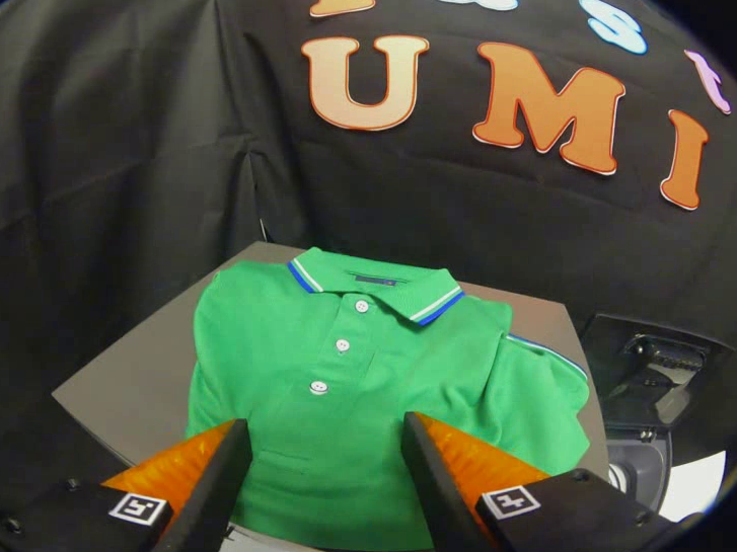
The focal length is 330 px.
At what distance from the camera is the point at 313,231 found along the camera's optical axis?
1.037m

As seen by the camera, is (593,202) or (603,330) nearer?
(593,202)

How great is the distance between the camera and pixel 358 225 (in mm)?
966

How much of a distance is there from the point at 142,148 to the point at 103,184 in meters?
0.137

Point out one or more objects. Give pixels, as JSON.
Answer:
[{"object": "green polo shirt", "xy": [338, 392]}, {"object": "grey tabletop", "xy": [125, 392]}, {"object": "dark machine", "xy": [647, 392]}]

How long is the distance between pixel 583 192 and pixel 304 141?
2.515 feet

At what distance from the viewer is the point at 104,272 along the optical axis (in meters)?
0.585

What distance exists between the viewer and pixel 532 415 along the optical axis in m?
0.150

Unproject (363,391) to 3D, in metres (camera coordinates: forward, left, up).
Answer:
(0.162, 0.001, -0.068)

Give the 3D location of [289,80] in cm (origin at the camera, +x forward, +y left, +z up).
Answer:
(76.4, 19.8, 63.9)

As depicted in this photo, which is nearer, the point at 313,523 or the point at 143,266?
the point at 313,523

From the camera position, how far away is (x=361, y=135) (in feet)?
2.645

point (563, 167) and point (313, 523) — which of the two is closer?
point (313, 523)

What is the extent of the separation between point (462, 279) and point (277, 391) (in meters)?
0.844

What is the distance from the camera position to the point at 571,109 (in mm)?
580

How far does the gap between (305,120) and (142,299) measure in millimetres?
707

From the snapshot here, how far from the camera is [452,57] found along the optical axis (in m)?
0.609

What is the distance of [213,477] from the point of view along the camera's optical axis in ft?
0.265
